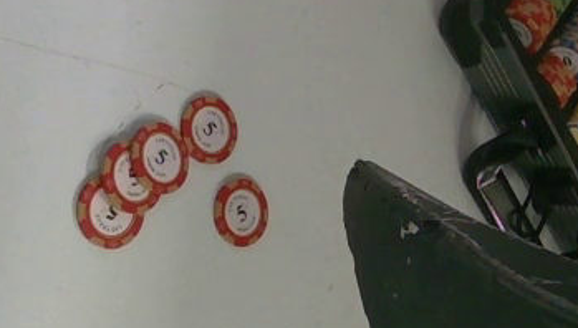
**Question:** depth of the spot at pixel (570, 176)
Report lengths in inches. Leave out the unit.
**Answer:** 23.3

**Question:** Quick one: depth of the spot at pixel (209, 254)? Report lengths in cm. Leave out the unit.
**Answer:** 41.2

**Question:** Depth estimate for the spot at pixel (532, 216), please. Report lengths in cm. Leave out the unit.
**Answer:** 60.0

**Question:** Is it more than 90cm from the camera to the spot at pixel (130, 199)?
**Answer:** No

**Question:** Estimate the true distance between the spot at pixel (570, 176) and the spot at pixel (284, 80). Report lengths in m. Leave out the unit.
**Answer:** 0.256

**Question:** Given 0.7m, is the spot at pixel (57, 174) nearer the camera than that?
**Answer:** Yes

